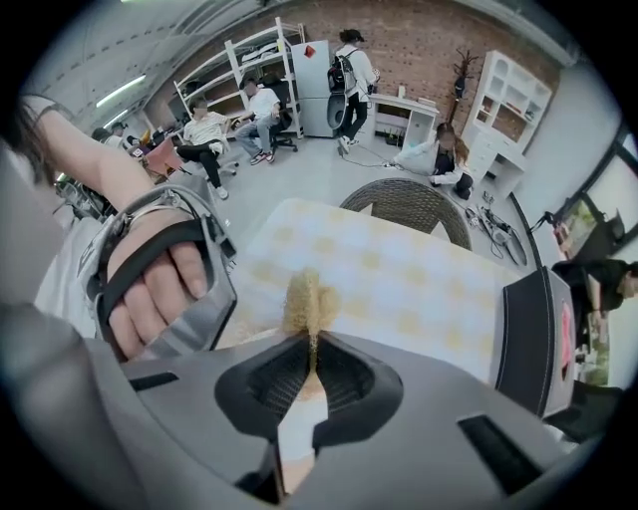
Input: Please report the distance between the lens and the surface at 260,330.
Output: Looks like 18.1 cm.
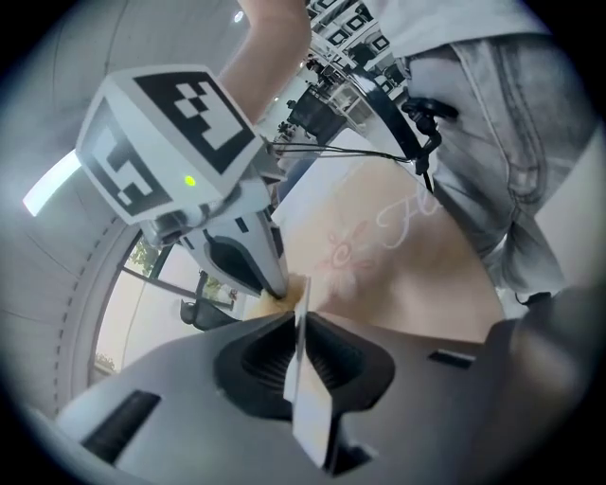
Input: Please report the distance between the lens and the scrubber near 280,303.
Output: Looks like 14.8 cm.
